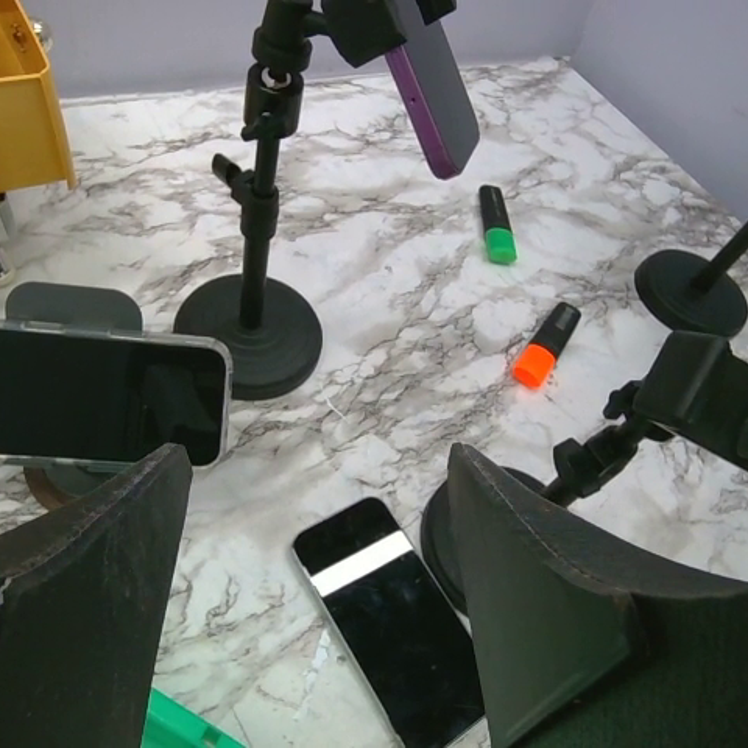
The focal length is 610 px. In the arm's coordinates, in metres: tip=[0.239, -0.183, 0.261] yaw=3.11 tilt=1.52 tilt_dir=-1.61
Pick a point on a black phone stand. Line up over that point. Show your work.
Black phone stand: at (83, 307)
Where the gripper would land: (250, 674)
Error right in the picture ≈ -0.107 m
Error up in the picture ≈ 0.141 m
Picture right, in the arm's axes = (cos(yaw), sin(yaw)) = (cos(3.11), sin(3.11)) = (-1.000, 0.032)
Picture up, in the arm's axes = (-sin(yaw), cos(yaw)) = (-0.032, -1.000)
Move = error right × picture right + error up × picture up = -0.107 × (-1.000, 0.032) + 0.141 × (-0.032, -1.000) = (0.102, -0.144) m
Goal = tip + move = (0.239, -0.183) + (0.102, -0.144) = (0.341, -0.327) m
Length of the move = √(0.102² + (-0.144)²) = 0.176 m
Lined up already (within 0.02 m)? 0.176 ≥ 0.02, so no
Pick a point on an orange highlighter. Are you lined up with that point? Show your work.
Orange highlighter: at (536, 362)
Where the gripper would land: (250, 674)
Error right in the picture ≈ 0.207 m
Error up in the picture ≈ 0.239 m
Picture right, in the arm's axes = (cos(yaw), sin(yaw)) = (cos(3.11), sin(3.11)) = (-1.000, 0.032)
Picture up, in the arm's axes = (-sin(yaw), cos(yaw)) = (-0.032, -1.000)
Move = error right × picture right + error up × picture up = 0.207 × (-1.000, 0.032) + 0.239 × (-0.032, -1.000) = (-0.215, -0.232) m
Goal = tip + move = (0.239, -0.183) + (-0.215, -0.232) = (0.024, -0.415) m
Length of the move = √((-0.215)² + (-0.232)²) = 0.316 m
Lined up (within 0.02 m)? 0.316 ≥ 0.02, so no
